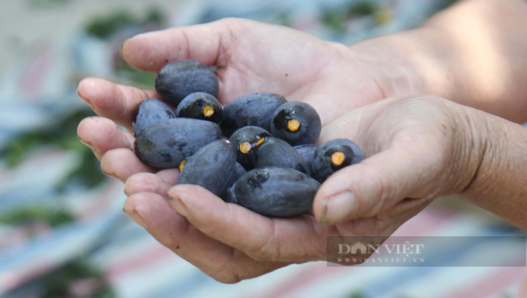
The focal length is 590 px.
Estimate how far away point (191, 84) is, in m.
0.340
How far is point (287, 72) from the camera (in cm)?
37.3
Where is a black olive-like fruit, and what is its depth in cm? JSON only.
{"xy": [274, 191], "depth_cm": 25.1}
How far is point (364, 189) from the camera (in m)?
0.224
